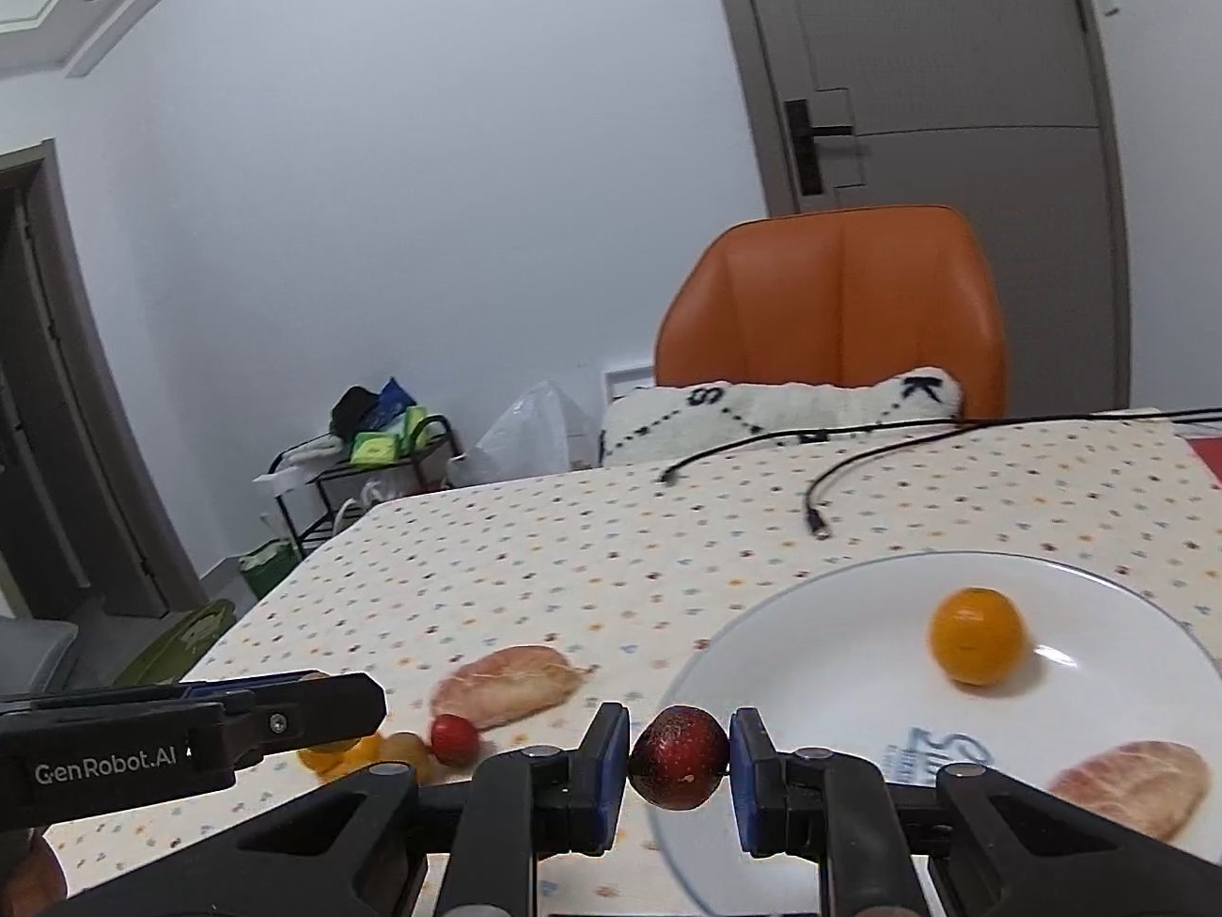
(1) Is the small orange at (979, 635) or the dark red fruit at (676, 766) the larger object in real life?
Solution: small orange
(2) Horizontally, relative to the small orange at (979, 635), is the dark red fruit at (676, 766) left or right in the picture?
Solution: left
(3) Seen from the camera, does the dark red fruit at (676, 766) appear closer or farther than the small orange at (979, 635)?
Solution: closer
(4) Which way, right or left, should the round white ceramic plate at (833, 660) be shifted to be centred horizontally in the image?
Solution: left
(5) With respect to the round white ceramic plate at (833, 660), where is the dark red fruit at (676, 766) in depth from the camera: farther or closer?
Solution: closer
